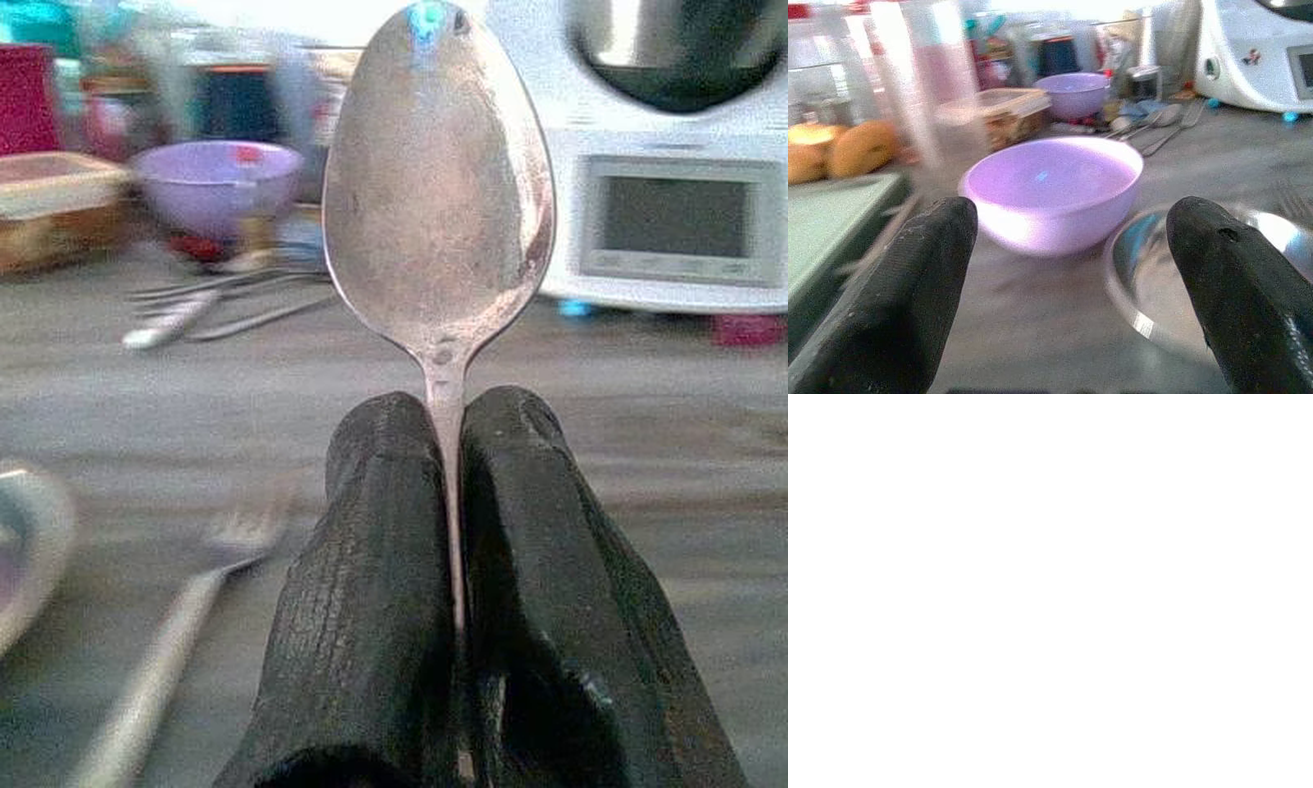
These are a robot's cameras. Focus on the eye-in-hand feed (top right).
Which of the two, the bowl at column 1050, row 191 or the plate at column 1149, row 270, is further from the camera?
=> the bowl
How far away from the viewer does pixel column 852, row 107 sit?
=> 596 mm
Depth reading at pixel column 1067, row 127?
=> 530 mm
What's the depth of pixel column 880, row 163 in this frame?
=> 481 mm
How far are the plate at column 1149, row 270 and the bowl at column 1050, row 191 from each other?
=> 117 mm
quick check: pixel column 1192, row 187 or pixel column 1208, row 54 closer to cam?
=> pixel column 1192, row 187
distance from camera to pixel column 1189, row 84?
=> 680 mm
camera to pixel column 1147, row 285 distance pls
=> 210 mm
